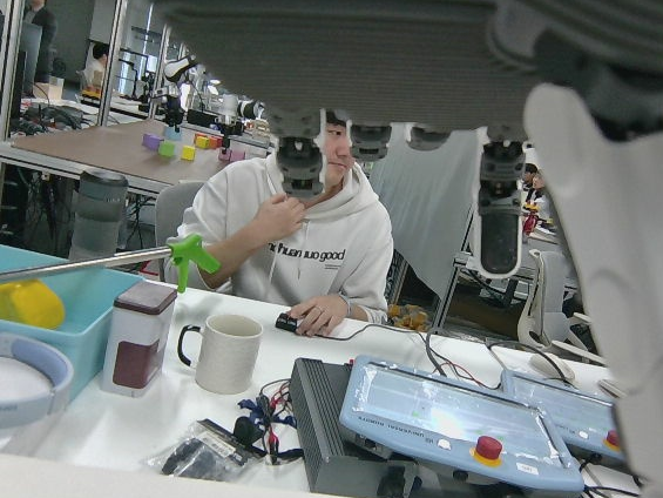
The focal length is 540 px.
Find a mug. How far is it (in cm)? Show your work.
Location: (236, 351)
Opposite edges: (207, 389), (226, 313)
Span in pixels = sqrt((226 - 207)^2 + (389 - 313)^2) = 78 px
Real span: about 11.3 cm
Depth = focal length * real span / span in pixels = 540 * 11.3 / 78 = 78.2 cm
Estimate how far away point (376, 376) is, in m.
0.732
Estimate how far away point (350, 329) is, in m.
1.083
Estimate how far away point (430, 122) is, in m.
0.096
